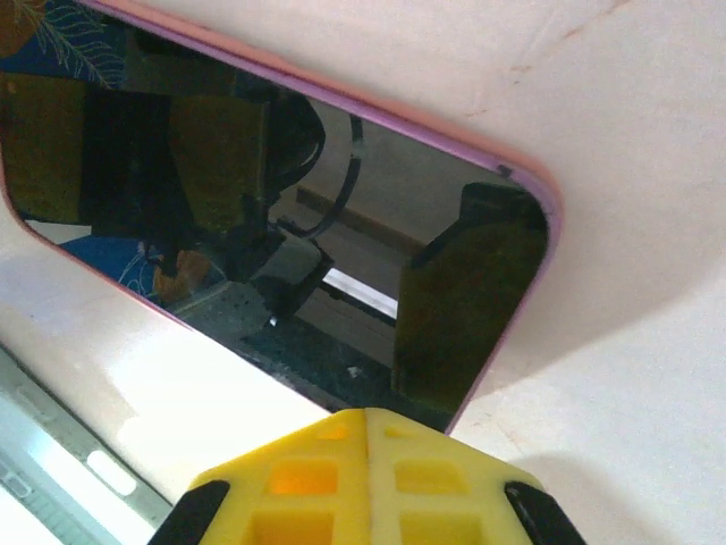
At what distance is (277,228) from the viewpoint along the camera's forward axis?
11.3 centimetres

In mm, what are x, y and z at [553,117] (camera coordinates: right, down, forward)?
(37, -30, 85)

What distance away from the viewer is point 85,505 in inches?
7.67

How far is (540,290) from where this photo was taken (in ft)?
0.32

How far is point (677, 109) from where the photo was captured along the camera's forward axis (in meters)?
0.08

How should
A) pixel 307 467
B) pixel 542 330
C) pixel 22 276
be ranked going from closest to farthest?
pixel 307 467 < pixel 542 330 < pixel 22 276

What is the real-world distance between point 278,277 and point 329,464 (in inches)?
2.28

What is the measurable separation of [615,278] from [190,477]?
16.1 cm

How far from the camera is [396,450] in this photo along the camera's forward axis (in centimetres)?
7.3

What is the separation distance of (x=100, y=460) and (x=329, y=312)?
13.0cm

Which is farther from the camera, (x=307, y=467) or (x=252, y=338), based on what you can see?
(x=252, y=338)

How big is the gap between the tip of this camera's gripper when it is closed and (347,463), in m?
0.03

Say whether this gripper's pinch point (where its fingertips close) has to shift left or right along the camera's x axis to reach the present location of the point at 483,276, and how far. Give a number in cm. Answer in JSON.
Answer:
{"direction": "right", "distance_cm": 2.3}

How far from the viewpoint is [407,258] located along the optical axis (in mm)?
102

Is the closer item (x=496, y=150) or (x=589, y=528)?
(x=496, y=150)

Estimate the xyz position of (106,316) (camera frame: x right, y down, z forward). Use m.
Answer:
(-0.088, 0.015, 0.153)

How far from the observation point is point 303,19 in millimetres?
95

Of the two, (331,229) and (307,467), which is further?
(331,229)

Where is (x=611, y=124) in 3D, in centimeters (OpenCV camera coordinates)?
(4.7, -2.8, 8.2)

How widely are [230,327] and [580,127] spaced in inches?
4.02

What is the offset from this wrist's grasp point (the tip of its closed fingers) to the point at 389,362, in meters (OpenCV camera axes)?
(0.006, -0.011, 0.020)

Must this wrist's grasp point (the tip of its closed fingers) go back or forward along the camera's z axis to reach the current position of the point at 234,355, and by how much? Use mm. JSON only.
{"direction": "forward", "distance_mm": 44}

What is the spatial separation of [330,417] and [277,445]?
0.01 meters

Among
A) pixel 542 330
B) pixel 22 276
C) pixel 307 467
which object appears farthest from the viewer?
pixel 22 276

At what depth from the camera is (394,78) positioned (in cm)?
9.3

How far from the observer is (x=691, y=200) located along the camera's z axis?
82mm

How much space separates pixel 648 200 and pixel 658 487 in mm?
69
